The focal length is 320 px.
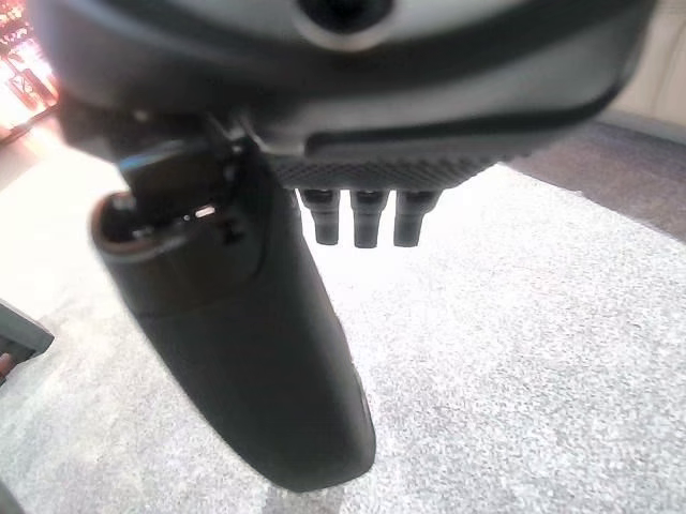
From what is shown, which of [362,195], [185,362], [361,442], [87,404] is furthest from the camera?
[87,404]

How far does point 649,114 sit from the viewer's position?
480 millimetres

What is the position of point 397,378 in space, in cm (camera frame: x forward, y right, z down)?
(44.9, 7.8, 15.3)

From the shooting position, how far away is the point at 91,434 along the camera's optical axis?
547 millimetres

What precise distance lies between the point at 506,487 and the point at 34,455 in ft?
2.472

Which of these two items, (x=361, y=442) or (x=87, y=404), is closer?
(x=361, y=442)

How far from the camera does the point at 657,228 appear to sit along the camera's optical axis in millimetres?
455

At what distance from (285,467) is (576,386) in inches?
16.11

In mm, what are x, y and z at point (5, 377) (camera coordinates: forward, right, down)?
(728, -771, 248)

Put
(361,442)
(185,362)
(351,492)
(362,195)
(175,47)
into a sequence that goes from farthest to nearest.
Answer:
(351,492), (362,195), (361,442), (185,362), (175,47)

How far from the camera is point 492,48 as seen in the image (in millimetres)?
46

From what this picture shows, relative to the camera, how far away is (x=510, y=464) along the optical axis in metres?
0.343

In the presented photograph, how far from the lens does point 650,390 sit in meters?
0.337

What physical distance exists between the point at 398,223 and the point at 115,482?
23.43 inches

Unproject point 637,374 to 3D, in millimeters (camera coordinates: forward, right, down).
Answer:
(351, 326, 115)

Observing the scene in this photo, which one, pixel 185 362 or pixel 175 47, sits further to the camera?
pixel 185 362

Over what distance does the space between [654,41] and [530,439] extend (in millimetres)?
535

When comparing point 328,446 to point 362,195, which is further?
point 362,195

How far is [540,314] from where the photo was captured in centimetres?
43.3

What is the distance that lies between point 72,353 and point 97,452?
30.3 cm

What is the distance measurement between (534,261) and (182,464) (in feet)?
1.958

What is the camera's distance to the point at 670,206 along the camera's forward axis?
472 millimetres

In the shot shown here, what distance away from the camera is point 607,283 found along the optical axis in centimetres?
42.7
